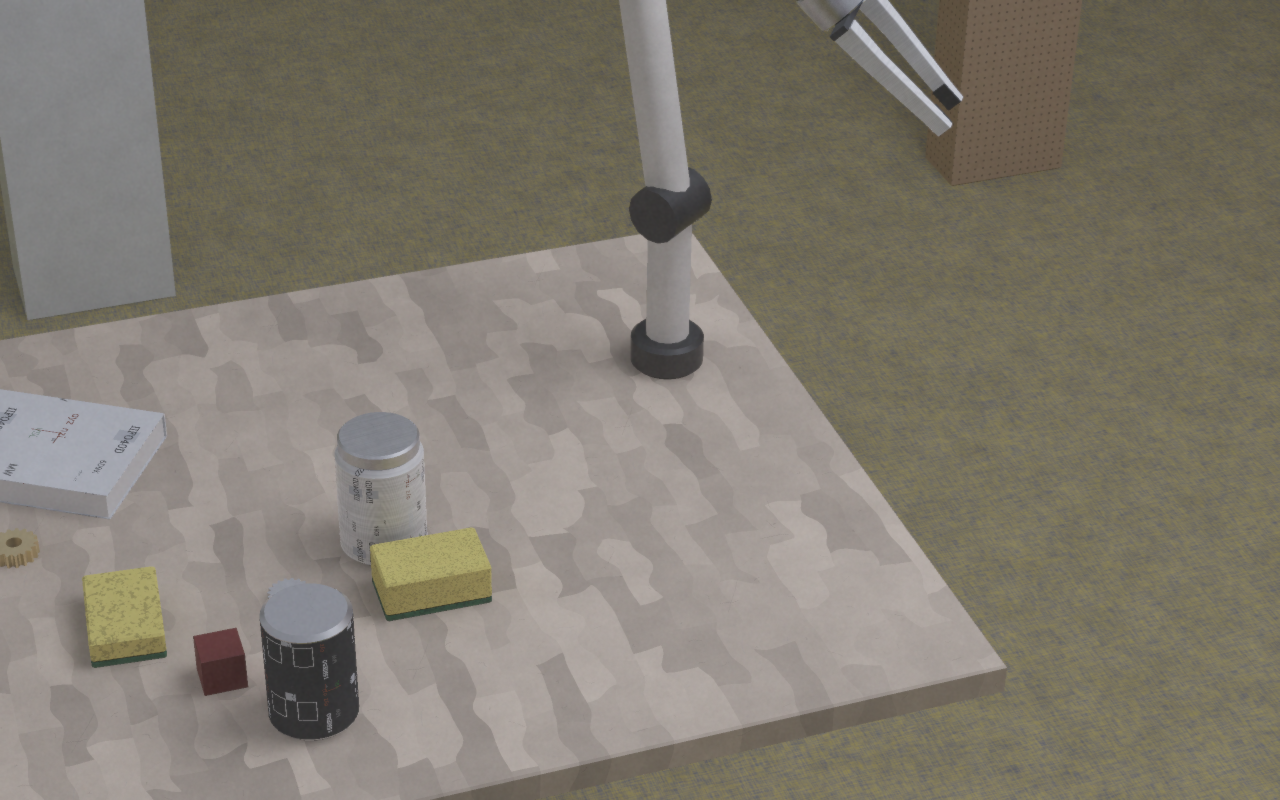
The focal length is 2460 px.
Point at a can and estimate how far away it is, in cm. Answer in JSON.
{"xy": [310, 661], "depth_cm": 194.0}
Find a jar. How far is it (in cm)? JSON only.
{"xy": [379, 482], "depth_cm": 212.2}
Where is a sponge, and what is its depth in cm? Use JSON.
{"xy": [123, 617], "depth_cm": 207.6}
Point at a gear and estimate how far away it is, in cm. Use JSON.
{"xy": [18, 548], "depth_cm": 217.4}
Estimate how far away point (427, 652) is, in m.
2.085
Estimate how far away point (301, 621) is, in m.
1.944
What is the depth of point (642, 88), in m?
2.285
